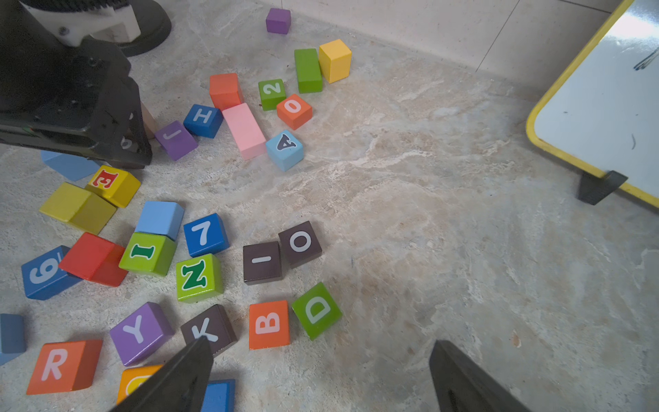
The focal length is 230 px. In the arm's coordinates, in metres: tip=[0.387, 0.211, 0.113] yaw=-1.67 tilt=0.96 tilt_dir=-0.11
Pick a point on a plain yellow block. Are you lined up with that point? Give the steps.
Plain yellow block: pixel (72, 205)
Spot straight below the gripper: (318, 352)
Gap right in the picture ~ -0.212 m
Gap up in the picture ~ 0.100 m
Picture right, in the arm's axes = (cos(yaw), sin(yaw)) = (cos(-1.67), sin(-1.67)) = (-0.099, -0.995)
Picture up, in the arm's axes = (-sin(yaw), cos(yaw)) = (0.995, -0.099)
Move = gap right * picture right + gap up * picture up = -0.212 * (-0.099, -0.995) + 0.100 * (0.995, -0.099) = (0.120, 0.201) m
New position = tip + move = (0.387, 0.211) + (0.120, 0.201) = (0.507, 0.412) m
Length of the move = sqrt(0.120**2 + 0.201**2) = 0.234 m
Lined up (within 0.02 m)? 0.234 >= 0.02, so no
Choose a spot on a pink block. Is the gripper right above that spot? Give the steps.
Pink block: pixel (245, 130)
Spot straight below the gripper: (318, 352)
Gap right in the picture ~ -0.083 m
Gap up in the picture ~ 0.198 m
Picture right, in the arm's axes = (cos(yaw), sin(yaw)) = (cos(-1.67), sin(-1.67)) = (-0.099, -0.995)
Picture up, in the arm's axes = (-sin(yaw), cos(yaw)) = (0.995, -0.099)
Move = gap right * picture right + gap up * picture up = -0.083 * (-0.099, -0.995) + 0.198 * (0.995, -0.099) = (0.205, 0.063) m
New position = tip + move = (0.387, 0.211) + (0.205, 0.063) = (0.592, 0.274) m
Length of the move = sqrt(0.205**2 + 0.063**2) = 0.214 m
Lined up (within 0.02 m)? 0.214 >= 0.02, so no
